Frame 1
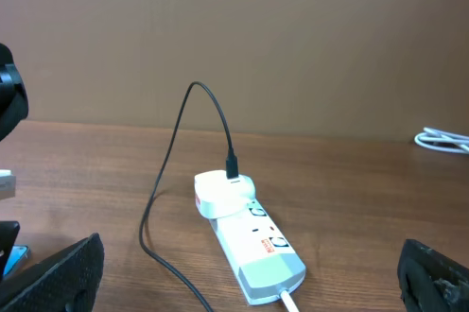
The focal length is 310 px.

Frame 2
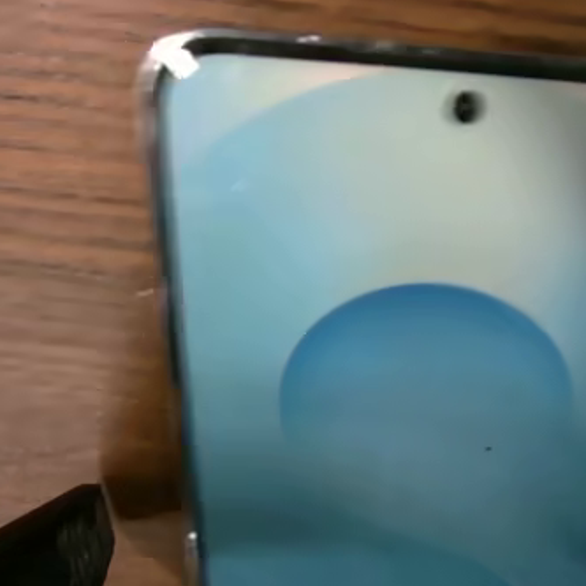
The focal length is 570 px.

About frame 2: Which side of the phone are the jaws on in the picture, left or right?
left
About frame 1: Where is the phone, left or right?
left
